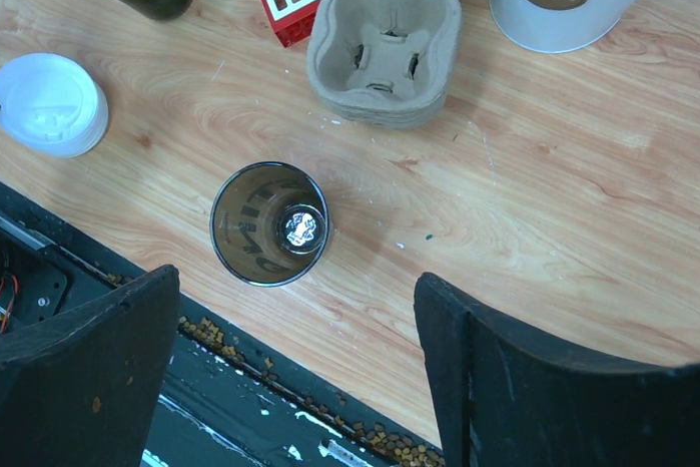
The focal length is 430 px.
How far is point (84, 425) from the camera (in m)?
0.089
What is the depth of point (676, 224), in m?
0.326
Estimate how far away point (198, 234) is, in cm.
41.9
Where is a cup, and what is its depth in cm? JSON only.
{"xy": [271, 225], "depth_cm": 38.7}
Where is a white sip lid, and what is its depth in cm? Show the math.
Position in the image: (53, 113)
Opposite edges: (16, 138), (84, 70)
Span in pixels = sqrt((84 - 16)^2 + (138 - 70)^2) = 96 px
True span: about 9.2 cm
Depth = focal length * true span / span in pixels = 430 * 9.2 / 96 = 41.2 cm
